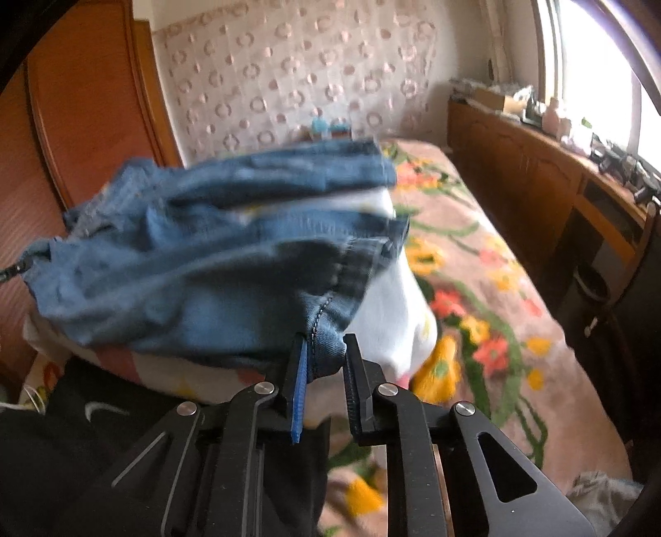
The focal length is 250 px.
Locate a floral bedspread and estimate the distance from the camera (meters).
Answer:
(475,298), 0.475 meters

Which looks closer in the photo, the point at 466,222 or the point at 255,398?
the point at 255,398

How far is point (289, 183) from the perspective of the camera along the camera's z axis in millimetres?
295

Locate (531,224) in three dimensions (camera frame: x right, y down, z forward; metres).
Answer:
(1.035, -0.245, 0.928)

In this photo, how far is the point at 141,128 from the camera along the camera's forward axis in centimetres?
94.4

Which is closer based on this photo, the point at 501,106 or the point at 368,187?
the point at 368,187

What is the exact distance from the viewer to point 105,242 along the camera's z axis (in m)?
0.26

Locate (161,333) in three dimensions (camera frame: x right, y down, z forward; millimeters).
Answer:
(-112, 42, 146)

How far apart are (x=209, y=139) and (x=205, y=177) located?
2.02 meters

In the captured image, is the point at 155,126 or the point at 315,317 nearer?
the point at 315,317

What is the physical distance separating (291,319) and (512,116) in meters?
1.72

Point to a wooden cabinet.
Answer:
[537,174]

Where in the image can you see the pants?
(198, 273)

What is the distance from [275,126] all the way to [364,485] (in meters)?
2.27

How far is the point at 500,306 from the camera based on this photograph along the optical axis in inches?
17.49

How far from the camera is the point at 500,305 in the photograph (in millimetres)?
447

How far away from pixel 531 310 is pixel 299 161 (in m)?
0.57

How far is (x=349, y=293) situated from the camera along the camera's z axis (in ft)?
0.42

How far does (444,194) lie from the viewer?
31.52 inches

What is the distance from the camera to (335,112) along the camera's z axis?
1773mm
